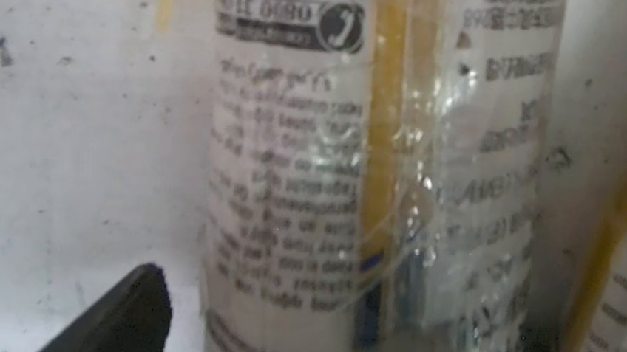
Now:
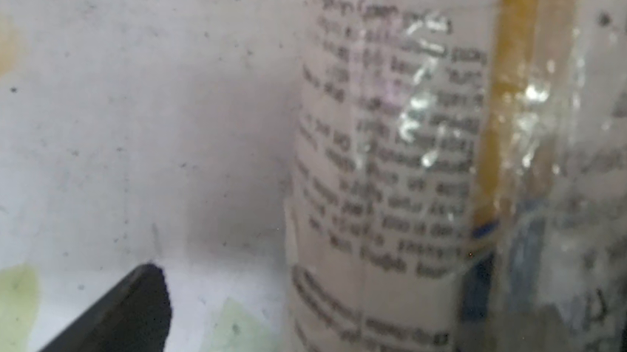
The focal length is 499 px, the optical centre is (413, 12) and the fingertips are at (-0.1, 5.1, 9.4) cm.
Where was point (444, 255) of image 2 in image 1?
[336, 289]
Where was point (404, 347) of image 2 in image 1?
out of view
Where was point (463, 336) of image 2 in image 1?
out of view
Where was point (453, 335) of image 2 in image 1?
out of view
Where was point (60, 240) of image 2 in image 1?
out of view
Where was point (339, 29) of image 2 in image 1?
[235, 90]
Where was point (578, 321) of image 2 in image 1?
[466, 338]
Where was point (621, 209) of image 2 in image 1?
[498, 233]
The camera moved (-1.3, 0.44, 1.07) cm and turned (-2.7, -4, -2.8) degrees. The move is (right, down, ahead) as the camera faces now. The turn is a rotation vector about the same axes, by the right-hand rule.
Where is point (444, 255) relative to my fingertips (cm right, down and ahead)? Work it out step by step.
In image 1: (336, 289)
Lens distortion: small
With the camera's turn undone = (336, 289) rotated by (2.7, 4, 2.8) degrees = (360, 254)
Parallax in x = 360 - 444 = -84 px
Pixels from centre = 360 - 413 = -53 px
Depth = (focal length * move right - pixels from centre * move ahead) / parallax = (499 * (-1.3) - (-53) * 1.07) / (-84) = (-648.7 - (-56.71)) / (-84) = -591.99 / (-84) = 7.0 cm
Right of the camera ≈ 0.4 cm
Down from the camera ≈ 3.2 cm
Offset = (right, down, depth) - fingertips = (0.4, 3.2, 7.0) - (-0.1, 5.1, 9.4) = (0.5, -1.9, -2.4) cm
If I closed now, would that point be between the fingertips? no
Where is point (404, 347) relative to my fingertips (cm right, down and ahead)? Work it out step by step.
In image 1: out of view, so can't triangulate
Depth by eye ≈ 7.5 cm
Right of the camera ≈ -0.1 cm
Down from the camera ≈ 4.7 cm
Offset = (right, down, depth) - fingertips = (-0.1, 4.7, 7.5) - (-0.1, 5.1, 9.4) = (0.0, -0.4, -1.9) cm
If I closed now, would that point be between the fingertips? maybe
